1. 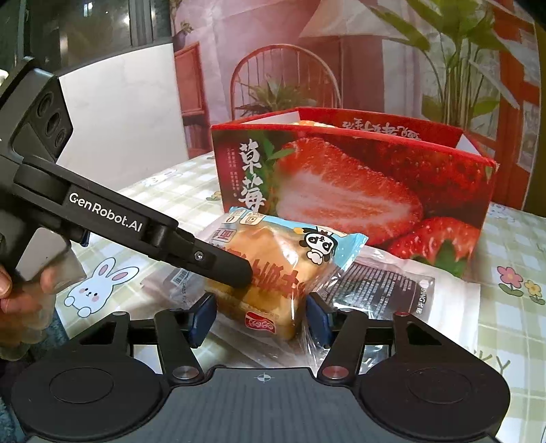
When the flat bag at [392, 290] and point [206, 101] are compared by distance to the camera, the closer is the flat bag at [392, 290].
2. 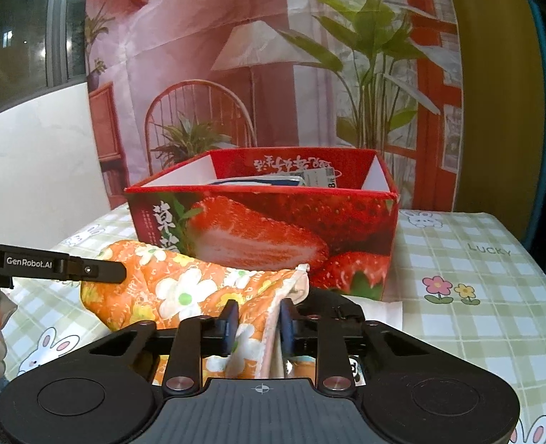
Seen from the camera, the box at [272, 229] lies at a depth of 258 mm.
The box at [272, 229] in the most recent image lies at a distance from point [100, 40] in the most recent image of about 1087 mm.
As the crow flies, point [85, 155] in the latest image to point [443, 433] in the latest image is 1367 mm.
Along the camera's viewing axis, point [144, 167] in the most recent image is 872 mm out.
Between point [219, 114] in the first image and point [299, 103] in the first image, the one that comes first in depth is point [299, 103] in the first image.
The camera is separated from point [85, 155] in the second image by 997 mm.
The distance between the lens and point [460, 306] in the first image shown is 166 mm.
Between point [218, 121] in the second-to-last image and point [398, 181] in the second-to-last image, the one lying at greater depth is point [218, 121] in the second-to-last image.
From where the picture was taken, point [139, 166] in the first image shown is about 1129 mm away.
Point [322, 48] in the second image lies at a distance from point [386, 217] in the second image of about 488 mm.
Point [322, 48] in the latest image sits 510 mm from the camera.
